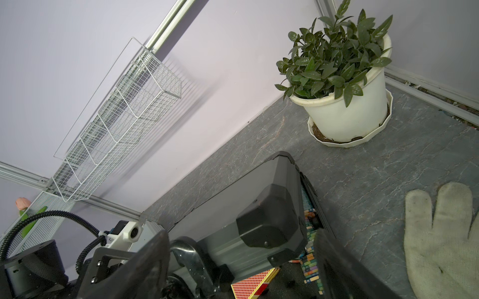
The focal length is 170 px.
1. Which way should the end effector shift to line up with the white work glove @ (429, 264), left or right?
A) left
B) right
B
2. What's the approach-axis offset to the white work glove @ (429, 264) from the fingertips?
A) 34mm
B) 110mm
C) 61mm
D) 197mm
C
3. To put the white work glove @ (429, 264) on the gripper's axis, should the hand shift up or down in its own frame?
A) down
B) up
A
